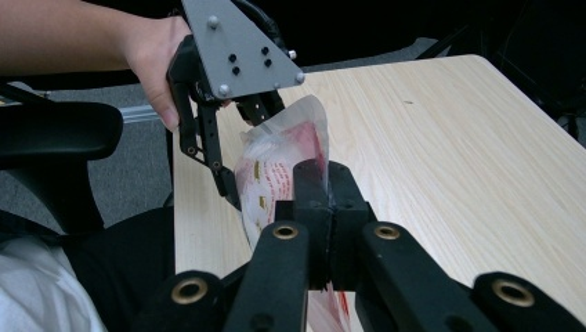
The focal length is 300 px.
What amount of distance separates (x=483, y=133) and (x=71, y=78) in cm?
140.1

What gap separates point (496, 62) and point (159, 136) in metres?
1.484

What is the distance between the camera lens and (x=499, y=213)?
37.6cm

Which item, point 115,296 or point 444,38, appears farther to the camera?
point 444,38

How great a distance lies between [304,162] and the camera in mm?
120

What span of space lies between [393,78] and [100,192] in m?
1.039

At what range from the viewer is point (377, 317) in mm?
68

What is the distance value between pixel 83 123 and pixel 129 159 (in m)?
0.867

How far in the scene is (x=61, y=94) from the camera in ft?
4.289

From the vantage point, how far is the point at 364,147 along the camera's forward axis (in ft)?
1.427

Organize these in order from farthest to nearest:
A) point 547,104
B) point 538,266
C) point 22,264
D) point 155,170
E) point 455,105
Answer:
point 547,104 → point 155,170 → point 455,105 → point 538,266 → point 22,264

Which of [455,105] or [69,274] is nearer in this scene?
[69,274]

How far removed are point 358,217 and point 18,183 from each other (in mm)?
1444

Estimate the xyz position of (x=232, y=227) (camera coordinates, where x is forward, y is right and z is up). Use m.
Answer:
(0.352, -0.070, -0.073)

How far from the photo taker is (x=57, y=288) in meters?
0.312

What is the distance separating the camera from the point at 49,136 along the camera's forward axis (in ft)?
1.127

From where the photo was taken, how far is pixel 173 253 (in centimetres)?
39.3

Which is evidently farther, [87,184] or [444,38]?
[444,38]

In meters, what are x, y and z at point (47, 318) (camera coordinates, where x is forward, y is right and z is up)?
(0.274, -0.225, -0.141)

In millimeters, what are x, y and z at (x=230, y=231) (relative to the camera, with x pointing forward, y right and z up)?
(349, -73, -77)

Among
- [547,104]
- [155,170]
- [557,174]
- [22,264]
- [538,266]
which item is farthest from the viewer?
[547,104]

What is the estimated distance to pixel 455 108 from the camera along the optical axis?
492 mm

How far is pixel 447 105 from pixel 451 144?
0.088m
